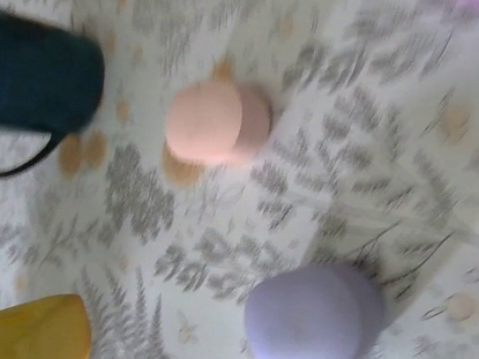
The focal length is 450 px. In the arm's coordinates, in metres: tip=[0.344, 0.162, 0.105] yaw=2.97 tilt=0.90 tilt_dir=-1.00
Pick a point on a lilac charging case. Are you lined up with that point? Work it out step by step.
Lilac charging case: pixel (315, 318)
Spot straight below the gripper: (457, 274)
Error right in the image: about -0.046 m
Error up in the image: about -0.016 m
Image right, in the arm's axes = (cos(yaw), sin(yaw)) = (cos(2.97), sin(2.97)) = (-0.985, 0.171)
Image up, in the arm's axes = (-sin(yaw), cos(yaw)) = (-0.171, -0.985)
Move = error right * image right + error up * image up = -0.046 * (-0.985, 0.171) + (-0.016) * (-0.171, -0.985) = (0.048, 0.008) m
Target = tip + move = (0.344, 0.162) + (0.048, 0.008) = (0.392, 0.170) m
Length of the move = sqrt(0.048^2 + 0.008^2) = 0.049 m
Lined up (within 0.02 m)? 0.049 >= 0.02, so no
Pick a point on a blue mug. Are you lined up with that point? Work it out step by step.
Blue mug: pixel (13, 74)
Spot straight below the gripper: (457, 274)
Error right in the image: about -0.247 m
Error up in the image: about 0.115 m
Image right, in the arm's axes = (cos(yaw), sin(yaw)) = (cos(2.97), sin(2.97)) = (-0.985, 0.171)
Image up, in the arm's axes = (-sin(yaw), cos(yaw)) = (-0.171, -0.985)
Move = error right * image right + error up * image up = -0.247 * (-0.985, 0.171) + 0.115 * (-0.171, -0.985) = (0.224, -0.156) m
Target = tip + move = (0.344, 0.162) + (0.224, -0.156) = (0.568, 0.006) m
Length of the move = sqrt(0.224^2 + (-0.156)^2) = 0.273 m
Lined up (within 0.02 m)? 0.273 >= 0.02, so no
